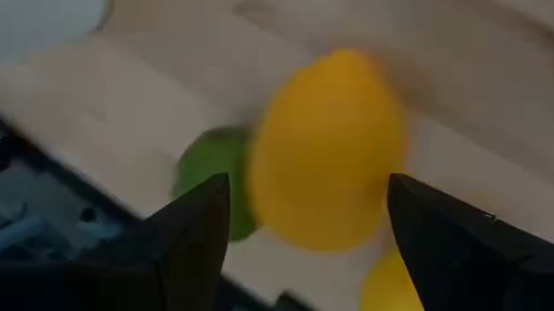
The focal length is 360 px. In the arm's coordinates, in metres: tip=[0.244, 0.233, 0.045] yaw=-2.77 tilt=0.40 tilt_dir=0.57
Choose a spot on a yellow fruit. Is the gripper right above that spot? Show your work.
Yellow fruit: at (328, 147)
Going straight down, the gripper lands at: (324, 169)
Error right in the picture ≈ -0.001 m
Error up in the picture ≈ 0.007 m
Picture right, in the arm's axes = (cos(yaw), sin(yaw)) = (cos(-2.77), sin(-2.77)) = (-0.932, -0.363)
Picture up, in the arm's axes = (-sin(yaw), cos(yaw)) = (0.363, -0.932)
Move = error right × picture right + error up × picture up = -0.001 × (-0.932, -0.363) + 0.007 × (0.363, -0.932) = (0.003, -0.006) m
New position = tip + move = (0.244, 0.233) + (0.003, -0.006) = (0.247, 0.227) m
Distance to move = √(0.003² + (-0.006)²) = 0.007 m
Lined up (within 0.02 m)? 0.007 < 0.02, so yes
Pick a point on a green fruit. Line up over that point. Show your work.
Green fruit: at (213, 156)
Going straight down, the gripper lands at: (324, 169)
Error right in the picture ≈ -0.054 m
Error up in the picture ≈ -0.015 m, after correcting for the viewing angle (in raw pixels, the point is above the landing spot)
Picture right, in the arm's axes = (cos(yaw), sin(yaw)) = (cos(-2.77), sin(-2.77)) = (-0.932, -0.363)
Picture up, in the arm's axes = (-sin(yaw), cos(yaw)) = (0.363, -0.932)
Move = error right × picture right + error up × picture up = -0.054 × (-0.932, -0.363) + (-0.015) × (0.363, -0.932) = (0.045, 0.034) m
New position = tip + move = (0.244, 0.233) + (0.045, 0.034) = (0.289, 0.267) m
Distance to move = √(0.045² + 0.034²) = 0.056 m
Lined up before moving (within 0.02 m)? 0.056 ≥ 0.02, so no
